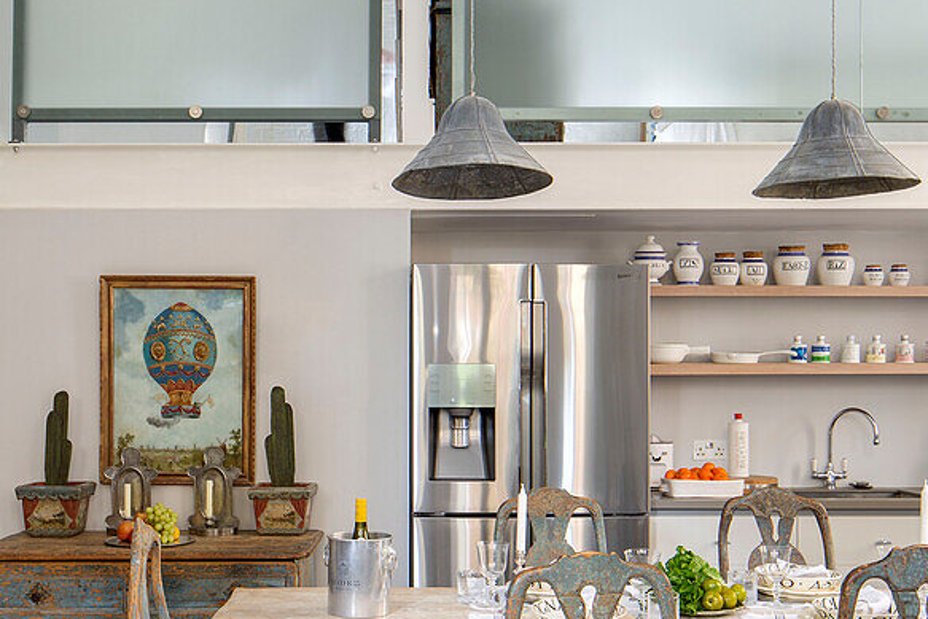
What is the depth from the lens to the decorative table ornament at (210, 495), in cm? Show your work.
Edge pixels: (213, 446), (213, 535)
Physical size across the line of sight ≈ 34.3 cm
Size in pixels = 535 - 446 = 89 px
Focal length ≈ 1260 px
Depth = focal length × physical size / size in pixels = 1260 × 34.3 / 89 = 485.6 cm
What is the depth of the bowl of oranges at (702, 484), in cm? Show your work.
Edge pixels: (662, 480), (745, 484)
Physical size across the line of sight ≈ 35.1 cm
Size in pixels = √((745 - 662)² + (484 - 480)²) = 83 px
Depth = focal length × physical size / size in pixels = 1260 × 35.1 / 83 = 532.8 cm
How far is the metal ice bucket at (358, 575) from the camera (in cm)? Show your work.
Edge pixels: (368, 533), (368, 618)
Physical size across the line of sight ≈ 23.1 cm
Size in pixels = 618 - 533 = 85 px
Depth = focal length × physical size / size in pixels = 1260 × 23.1 / 85 = 342.4 cm
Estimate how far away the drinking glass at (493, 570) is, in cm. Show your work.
Edge pixels: (495, 541), (495, 607)
Physical size across the line of sight ≈ 18.4 cm
Size in pixels = 607 - 541 = 66 px
Depth = focal length × physical size / size in pixels = 1260 × 18.4 / 66 = 351.3 cm
